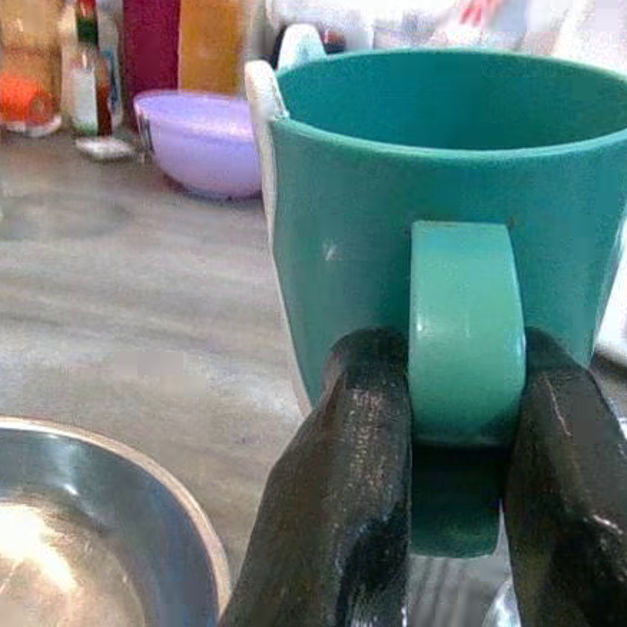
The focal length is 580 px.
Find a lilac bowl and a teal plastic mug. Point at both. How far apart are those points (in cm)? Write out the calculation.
Lilac bowl: pixel (196, 135), depth ~ 42.8 cm
Teal plastic mug: pixel (451, 189), depth ~ 8.7 cm
Gap across the image ~ 19.1 cm
Depth gap = 42.8 - 8.7 = 34.1 cm
Total distance = sqrt(gap across the image**2 + depth gap**2) = sqrt(19.1**2 + 34.1**2) = 39.1 cm
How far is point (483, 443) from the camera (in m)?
0.074
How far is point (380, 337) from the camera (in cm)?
8.4
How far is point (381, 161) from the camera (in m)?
0.087
